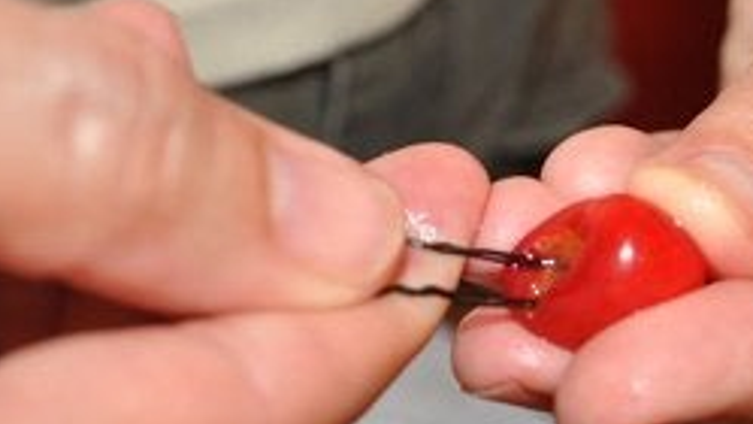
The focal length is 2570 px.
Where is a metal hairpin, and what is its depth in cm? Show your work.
Position in the image: (467, 286)
Edges: (391, 286), (551, 268)
Apparent span = √((551 - 391)² + (286 - 268)²) = 161 px
Physical span ≈ 1.7 cm
Depth = focal length × physical span / apparent span = 2570 × 1.7 / 161 = 27.1 cm
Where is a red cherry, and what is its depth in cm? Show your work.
Position in the image: (600, 268)
Edges: (503, 295), (691, 240)
Apparent span = √((691 - 503)² + (295 - 240)²) = 196 px
Physical span ≈ 2.0 cm
Depth = focal length × physical span / apparent span = 2570 × 2.0 / 196 = 26.2 cm
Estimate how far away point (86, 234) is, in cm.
21.9
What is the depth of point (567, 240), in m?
0.27
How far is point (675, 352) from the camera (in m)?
0.25
